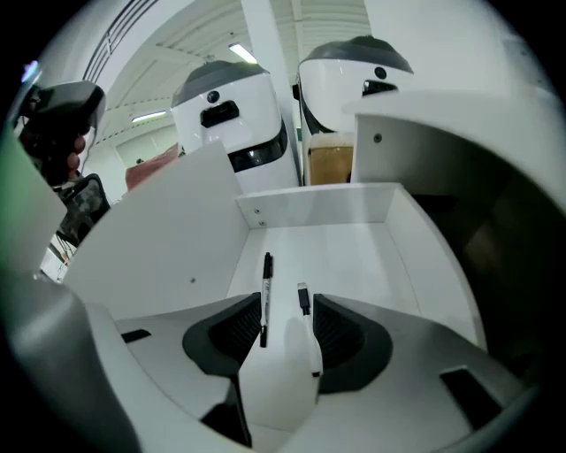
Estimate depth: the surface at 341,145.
~266 millimetres.

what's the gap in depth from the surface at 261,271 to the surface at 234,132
~261 millimetres.

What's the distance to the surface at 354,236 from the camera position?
~235 millimetres.

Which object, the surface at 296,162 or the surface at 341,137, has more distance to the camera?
The surface at 296,162.

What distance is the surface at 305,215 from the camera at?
~255 millimetres.

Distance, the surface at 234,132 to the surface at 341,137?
~453 millimetres.

